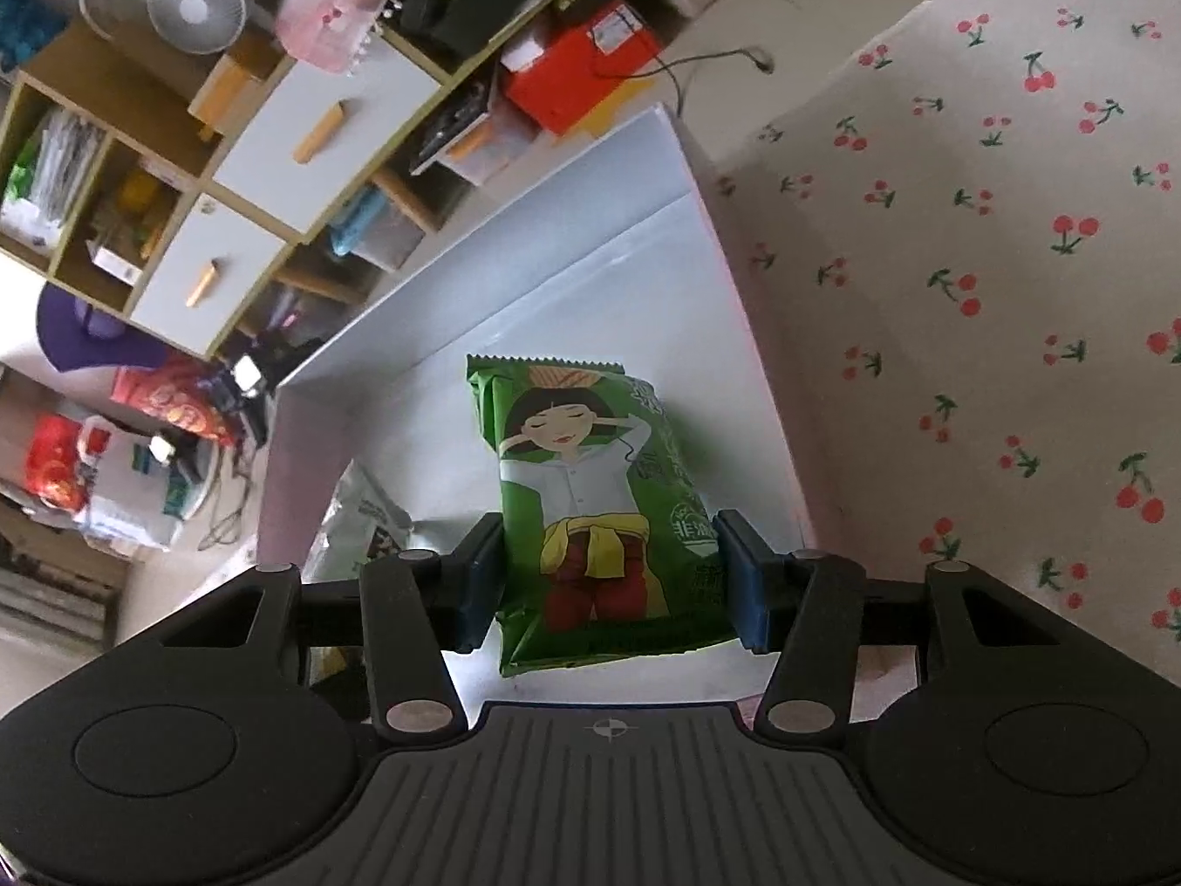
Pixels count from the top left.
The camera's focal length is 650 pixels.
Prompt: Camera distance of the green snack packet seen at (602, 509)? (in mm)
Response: 130 mm.

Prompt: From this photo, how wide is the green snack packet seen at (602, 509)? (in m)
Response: 0.041 m.

